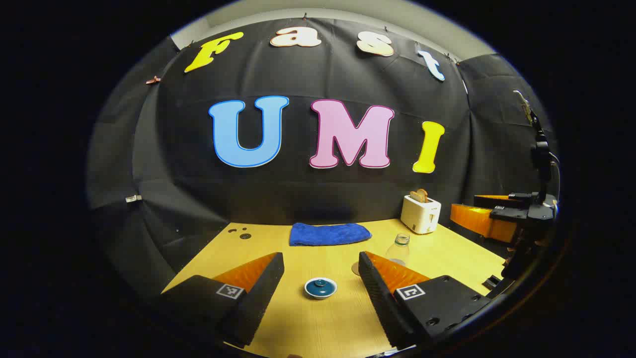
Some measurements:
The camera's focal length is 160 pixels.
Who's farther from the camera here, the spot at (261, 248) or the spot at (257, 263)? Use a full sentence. Of the spot at (261, 248) and the spot at (257, 263), the one sitting further away is the spot at (261, 248).
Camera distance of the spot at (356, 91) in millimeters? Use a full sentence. The range from the camera to the spot at (356, 91) is 563 mm.
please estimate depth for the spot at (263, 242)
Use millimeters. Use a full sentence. As far as I can tell, the spot at (263, 242) is 610 mm from the camera.
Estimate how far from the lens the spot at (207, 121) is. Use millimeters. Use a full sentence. The range from the camera to the spot at (207, 121) is 507 mm.
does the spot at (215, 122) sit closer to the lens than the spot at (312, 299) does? No
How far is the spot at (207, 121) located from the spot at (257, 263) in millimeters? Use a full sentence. The straight-line distance between the spot at (207, 121) and the spot at (257, 263) is 688 mm.
